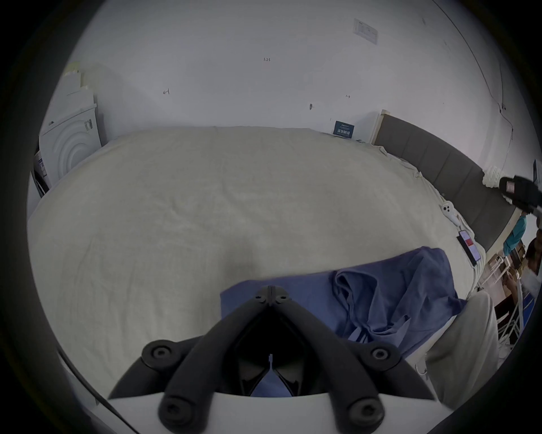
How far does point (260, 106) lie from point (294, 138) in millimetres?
416

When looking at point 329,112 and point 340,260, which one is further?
point 329,112

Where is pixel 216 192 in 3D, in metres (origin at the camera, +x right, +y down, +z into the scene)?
(-0.117, -0.053, 0.323)

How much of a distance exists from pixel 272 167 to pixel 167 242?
0.327 meters

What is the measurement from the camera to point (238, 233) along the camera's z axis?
0.833ft

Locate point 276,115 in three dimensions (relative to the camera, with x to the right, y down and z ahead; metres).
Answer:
(0.034, -0.687, 0.935)

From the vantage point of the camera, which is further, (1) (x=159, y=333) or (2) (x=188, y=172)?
(2) (x=188, y=172)

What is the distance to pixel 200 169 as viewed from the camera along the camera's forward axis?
1.259ft

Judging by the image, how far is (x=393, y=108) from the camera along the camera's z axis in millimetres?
904

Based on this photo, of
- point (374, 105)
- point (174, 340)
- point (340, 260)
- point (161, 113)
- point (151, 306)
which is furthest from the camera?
point (374, 105)

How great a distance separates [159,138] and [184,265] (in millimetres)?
754

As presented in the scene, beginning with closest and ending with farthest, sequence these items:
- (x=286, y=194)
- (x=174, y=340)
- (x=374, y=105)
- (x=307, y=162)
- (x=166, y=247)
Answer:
(x=174, y=340), (x=166, y=247), (x=286, y=194), (x=307, y=162), (x=374, y=105)

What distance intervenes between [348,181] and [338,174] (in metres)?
0.041

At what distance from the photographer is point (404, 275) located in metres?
0.200

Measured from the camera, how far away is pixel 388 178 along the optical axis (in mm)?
538

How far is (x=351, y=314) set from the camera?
0.160 meters

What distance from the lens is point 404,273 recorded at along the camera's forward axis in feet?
0.672

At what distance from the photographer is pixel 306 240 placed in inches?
10.34

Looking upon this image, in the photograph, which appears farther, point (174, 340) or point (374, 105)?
point (374, 105)

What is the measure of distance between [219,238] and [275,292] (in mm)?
167

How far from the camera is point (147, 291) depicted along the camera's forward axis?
15.6 centimetres

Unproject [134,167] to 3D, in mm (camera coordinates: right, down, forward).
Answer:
(-439, -159, 373)

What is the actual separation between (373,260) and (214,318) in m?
0.270
